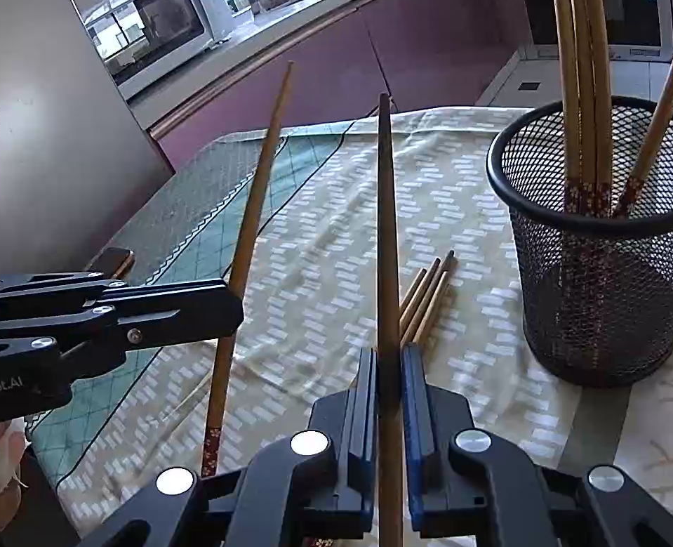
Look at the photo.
Point (637, 192) vs the microwave seen at (158, 15): is the first one farther from the camera? Write 1 for yes and 0 for no. 0
Estimate how far from the lens point (222, 19) is. In cm, please. 95.1 centimetres
Quick one: depth of point (62, 424)? In cm, please. 29.3 centimetres
What depth would a depth sensor at the camera report for point (524, 413)? In cm, please. 17.1 centimetres
between point (542, 217) and point (502, 477) which is further from camera point (542, 217)
What distance separates point (261, 58) from the camera? In cm, please. 87.7 centimetres
